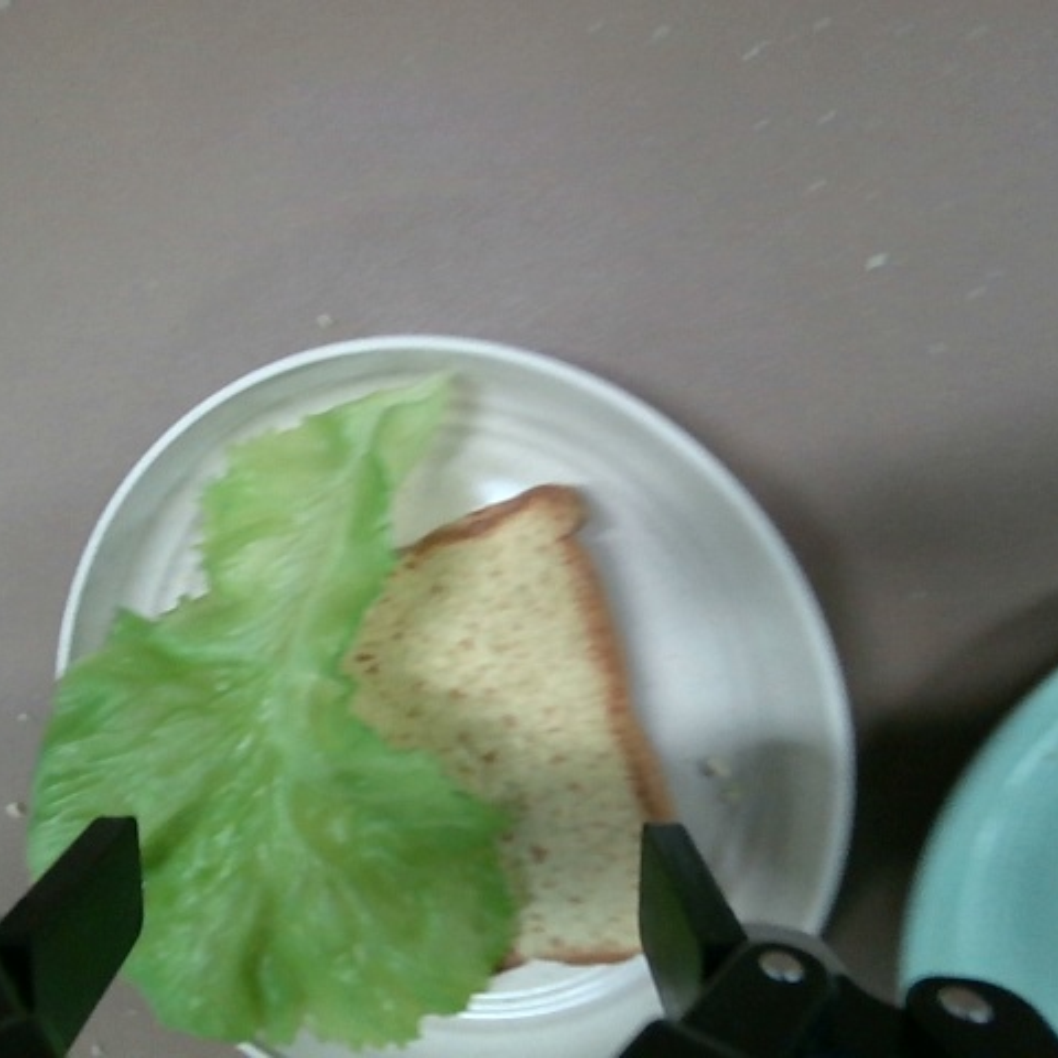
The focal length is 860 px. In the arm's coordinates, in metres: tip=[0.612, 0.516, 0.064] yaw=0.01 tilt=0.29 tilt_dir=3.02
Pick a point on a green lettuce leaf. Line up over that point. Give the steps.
Green lettuce leaf: at (329, 898)
Spot straight below the gripper: (429, 805)
Offset right in the image ≈ -0.018 m
Offset up in the image ≈ -0.017 m
Image right, in the arm's axes = (cos(yaw), sin(yaw)) = (cos(0.01), sin(0.01)) = (1.000, 0.010)
Image up, in the arm's axes = (-sin(yaw), cos(yaw)) = (-0.010, 1.000)
Move = offset right · image right + offset up · image up = -0.018 · (1.000, 0.010) + (-0.017) · (-0.010, 1.000) = (-0.018, -0.017) m
New position = tip + move = (0.612, 0.516) + (-0.018, -0.017) = (0.594, 0.499) m
Distance to move = √((-0.018)² + (-0.017)²) = 0.025 m
Lined up before moving (within 0.02 m)? 0.025 ≥ 0.02, so no
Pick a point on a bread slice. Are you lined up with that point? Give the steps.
Bread slice: at (486, 662)
Spot straight below the gripper: (429, 805)
Offset right in the image ≈ 0.006 m
Offset up in the image ≈ 0.026 m
Image right, in the arm's axes = (cos(yaw), sin(yaw)) = (cos(0.01), sin(0.01)) = (1.000, 0.010)
Image up, in the arm's axes = (-sin(yaw), cos(yaw)) = (-0.010, 1.000)
Move = offset right · image right + offset up · image up = 0.006 · (1.000, 0.010) + 0.026 · (-0.010, 1.000) = (0.006, 0.026) m
New position = tip + move = (0.612, 0.516) + (0.006, 0.026) = (0.618, 0.542) m
Distance to move = √(0.006² + 0.026²) = 0.027 m
Lined up (within 0.02 m)? 0.027 ≥ 0.02, so no
